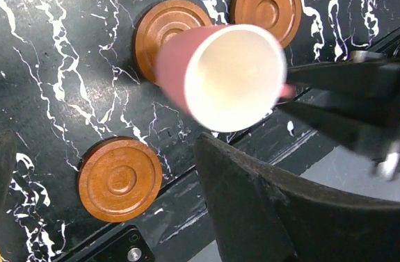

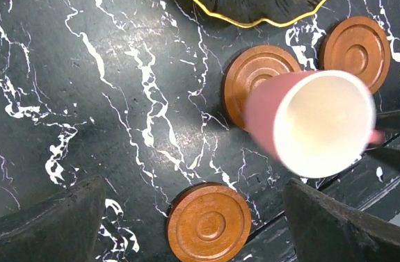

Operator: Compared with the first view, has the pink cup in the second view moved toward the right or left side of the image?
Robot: right
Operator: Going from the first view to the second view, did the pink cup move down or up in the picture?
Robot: down
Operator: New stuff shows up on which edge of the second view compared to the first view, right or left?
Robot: left
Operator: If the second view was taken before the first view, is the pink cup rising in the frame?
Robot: yes
